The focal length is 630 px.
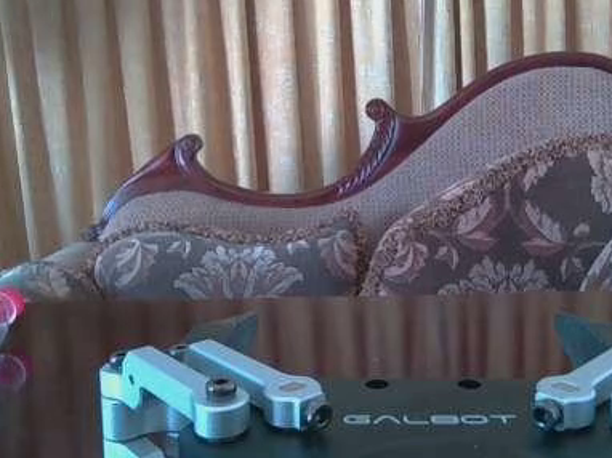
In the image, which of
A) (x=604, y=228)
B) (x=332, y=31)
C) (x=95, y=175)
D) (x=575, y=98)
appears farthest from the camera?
(x=95, y=175)

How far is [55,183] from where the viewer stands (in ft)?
8.365

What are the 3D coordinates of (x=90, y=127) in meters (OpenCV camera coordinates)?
(-0.823, -0.397, 2.493)

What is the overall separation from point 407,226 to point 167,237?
2.022 ft

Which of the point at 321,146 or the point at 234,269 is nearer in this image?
the point at 234,269

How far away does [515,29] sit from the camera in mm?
2166

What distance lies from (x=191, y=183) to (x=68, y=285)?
44.9 cm

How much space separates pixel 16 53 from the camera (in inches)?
96.05

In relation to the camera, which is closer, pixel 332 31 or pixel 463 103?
pixel 463 103

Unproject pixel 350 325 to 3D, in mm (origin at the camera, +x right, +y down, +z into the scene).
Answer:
(40, 85, 561)

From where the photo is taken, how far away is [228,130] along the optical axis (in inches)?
94.50

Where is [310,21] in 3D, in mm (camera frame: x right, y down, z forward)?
(16, -755, 2239)

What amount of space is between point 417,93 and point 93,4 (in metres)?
1.247

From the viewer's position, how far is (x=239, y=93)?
7.684 feet

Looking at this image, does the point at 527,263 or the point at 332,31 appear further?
the point at 332,31

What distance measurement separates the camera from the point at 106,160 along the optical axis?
8.276ft

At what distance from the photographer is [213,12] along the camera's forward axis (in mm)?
2303

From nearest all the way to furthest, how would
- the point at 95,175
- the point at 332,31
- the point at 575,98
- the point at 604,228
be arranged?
the point at 604,228
the point at 575,98
the point at 332,31
the point at 95,175

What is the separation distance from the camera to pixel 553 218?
1.435m

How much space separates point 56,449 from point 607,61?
5.471 feet

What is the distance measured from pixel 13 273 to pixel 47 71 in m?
1.111

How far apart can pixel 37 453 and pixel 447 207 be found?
122.9cm

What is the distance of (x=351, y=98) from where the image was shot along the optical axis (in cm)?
229.0
